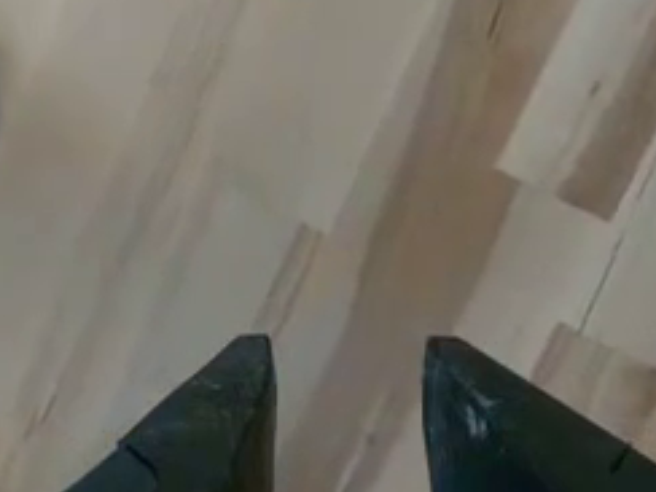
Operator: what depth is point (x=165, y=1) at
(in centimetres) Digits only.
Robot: 33.2
